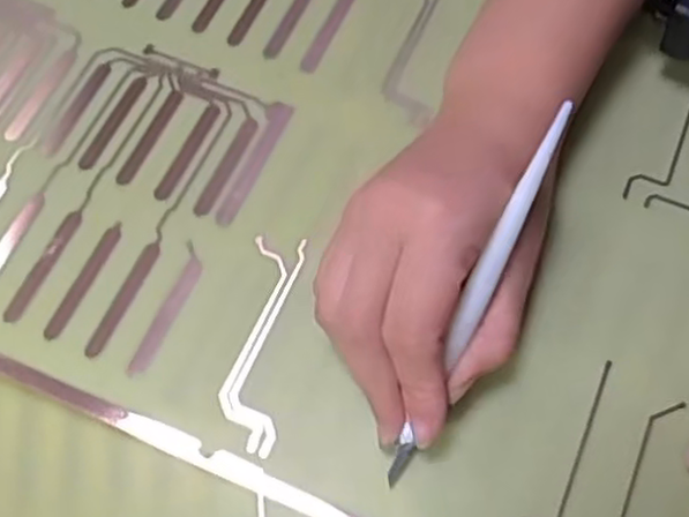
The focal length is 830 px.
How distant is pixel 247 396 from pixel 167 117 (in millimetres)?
137

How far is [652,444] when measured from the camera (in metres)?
0.312

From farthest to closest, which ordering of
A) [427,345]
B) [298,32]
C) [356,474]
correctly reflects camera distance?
[298,32], [356,474], [427,345]

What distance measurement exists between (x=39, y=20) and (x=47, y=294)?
0.141 metres

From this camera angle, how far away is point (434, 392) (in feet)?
0.932

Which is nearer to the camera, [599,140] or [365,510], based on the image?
[365,510]

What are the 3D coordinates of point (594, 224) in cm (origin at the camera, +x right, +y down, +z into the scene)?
(10.7, -1.5, 34.7)

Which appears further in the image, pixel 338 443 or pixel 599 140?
pixel 599 140

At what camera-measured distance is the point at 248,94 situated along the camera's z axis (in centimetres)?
38.1

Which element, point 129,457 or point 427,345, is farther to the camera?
point 129,457

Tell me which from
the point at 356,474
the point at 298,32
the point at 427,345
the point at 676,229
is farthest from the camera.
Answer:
the point at 298,32

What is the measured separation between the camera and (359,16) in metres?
0.396

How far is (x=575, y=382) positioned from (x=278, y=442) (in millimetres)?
118

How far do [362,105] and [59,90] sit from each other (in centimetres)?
13.9

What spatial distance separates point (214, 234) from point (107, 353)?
0.213 ft

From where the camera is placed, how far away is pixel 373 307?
0.928 ft

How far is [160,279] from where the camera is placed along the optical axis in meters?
0.343

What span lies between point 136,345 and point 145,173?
0.260 feet

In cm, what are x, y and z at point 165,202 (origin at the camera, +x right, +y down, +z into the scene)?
(-7.7, -2.4, 35.7)

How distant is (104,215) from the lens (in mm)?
357

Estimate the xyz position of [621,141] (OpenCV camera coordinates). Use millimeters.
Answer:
(124, -53, 365)

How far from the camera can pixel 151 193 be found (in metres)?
0.361

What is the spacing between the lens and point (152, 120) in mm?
376
